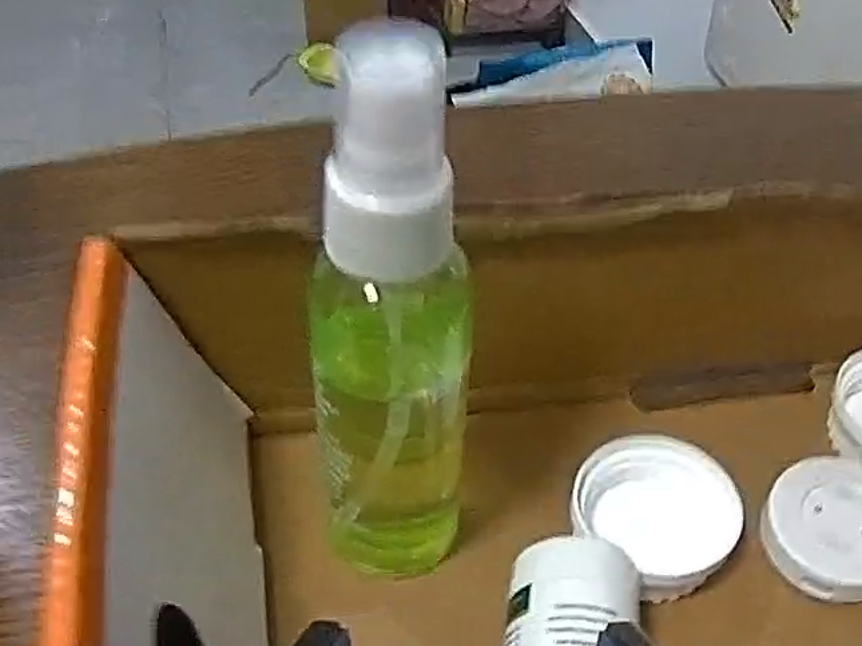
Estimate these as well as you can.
For a two-finger grasp, how wide is the green spray bottle? -> Approx. 30 mm
If I drew a straight line from the green spray bottle at (394,281) to the lid at (654,498), how long would it be? -> Approx. 95 mm
i need the depth for the lid at (654,498) -> Approx. 236 mm
i need the depth for the green spray bottle -> Approx. 175 mm
